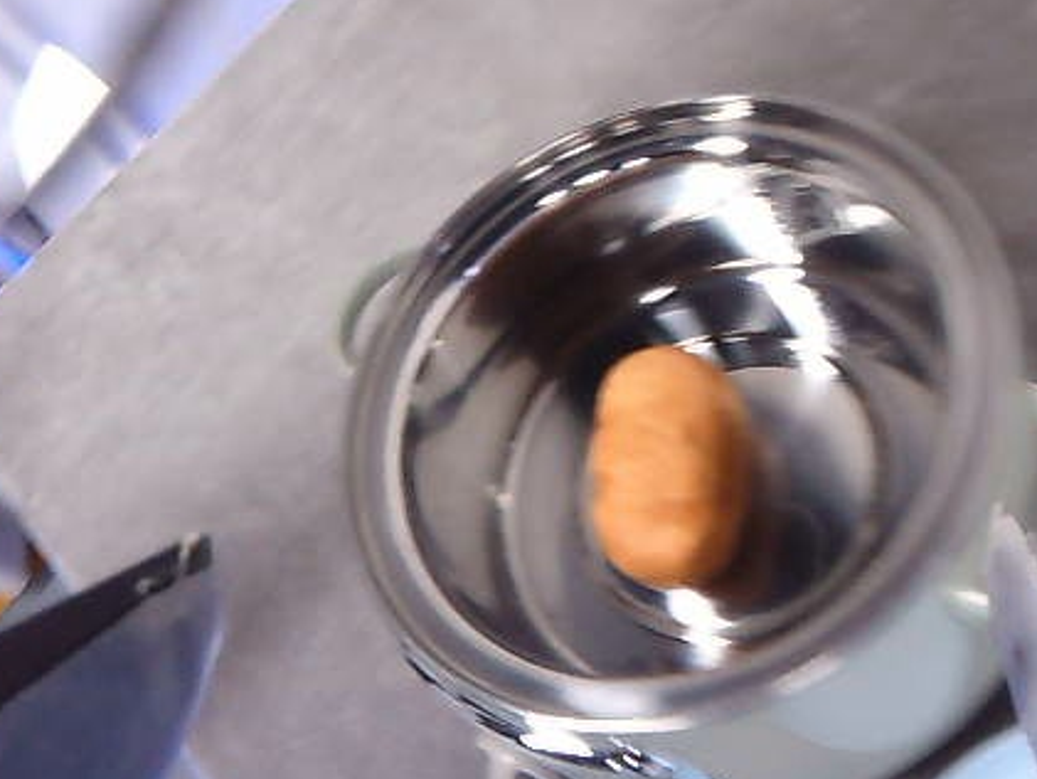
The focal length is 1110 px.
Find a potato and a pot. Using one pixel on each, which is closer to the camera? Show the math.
Potato: at (668, 467), depth ≈ 38.5 cm
Pot: at (791, 728), depth ≈ 32.7 cm
Comparison: 32.7 < 38.5
Closer: pot
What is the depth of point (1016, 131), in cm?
52.9
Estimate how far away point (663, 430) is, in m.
0.390
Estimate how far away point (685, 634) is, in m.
0.420
